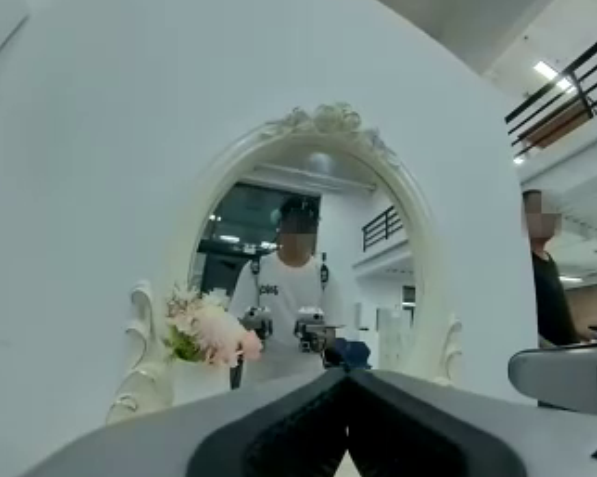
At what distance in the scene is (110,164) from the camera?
483 mm

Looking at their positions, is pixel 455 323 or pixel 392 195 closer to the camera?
pixel 455 323

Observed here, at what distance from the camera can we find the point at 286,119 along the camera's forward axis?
21.44 inches

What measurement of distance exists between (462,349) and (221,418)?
59.1cm

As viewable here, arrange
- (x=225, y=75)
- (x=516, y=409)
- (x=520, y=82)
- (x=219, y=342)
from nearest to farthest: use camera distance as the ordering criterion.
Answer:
(x=516, y=409), (x=219, y=342), (x=225, y=75), (x=520, y=82)

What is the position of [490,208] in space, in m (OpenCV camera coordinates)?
(0.520, -0.081, 0.650)

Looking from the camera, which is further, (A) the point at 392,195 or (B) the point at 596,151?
(B) the point at 596,151

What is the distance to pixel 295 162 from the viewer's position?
577mm

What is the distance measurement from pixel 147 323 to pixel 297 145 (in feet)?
1.407

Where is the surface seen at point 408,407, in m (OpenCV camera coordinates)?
(0.032, 0.052, 0.073)

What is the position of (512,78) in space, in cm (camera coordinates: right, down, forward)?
(367.0, -284.9, 361.1)

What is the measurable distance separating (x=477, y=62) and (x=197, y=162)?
16.509ft

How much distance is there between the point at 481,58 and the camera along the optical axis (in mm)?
3388

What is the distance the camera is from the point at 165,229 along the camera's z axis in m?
0.470

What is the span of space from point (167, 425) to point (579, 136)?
3.234 meters

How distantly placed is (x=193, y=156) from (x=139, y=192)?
4.57 inches

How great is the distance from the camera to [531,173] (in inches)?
90.89

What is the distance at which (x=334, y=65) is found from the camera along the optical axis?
0.651 metres

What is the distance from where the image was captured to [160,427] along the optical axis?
0.068 metres

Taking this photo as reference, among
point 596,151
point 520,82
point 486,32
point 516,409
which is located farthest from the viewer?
point 520,82

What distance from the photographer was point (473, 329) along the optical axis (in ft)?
1.726

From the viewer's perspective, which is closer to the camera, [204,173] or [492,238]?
[204,173]

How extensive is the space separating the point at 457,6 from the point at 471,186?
16.034 ft
